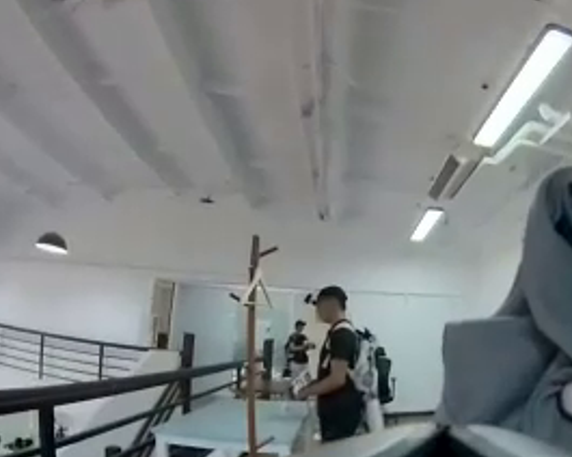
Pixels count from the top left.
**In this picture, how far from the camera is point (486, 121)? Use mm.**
About 1974 millimeters

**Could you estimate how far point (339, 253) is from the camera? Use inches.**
About 219.7 inches

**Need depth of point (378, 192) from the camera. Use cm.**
About 461.6 centimeters

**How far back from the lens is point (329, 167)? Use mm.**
About 4102 millimeters

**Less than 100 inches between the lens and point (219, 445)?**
Yes

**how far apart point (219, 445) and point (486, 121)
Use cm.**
About 267.2 centimeters

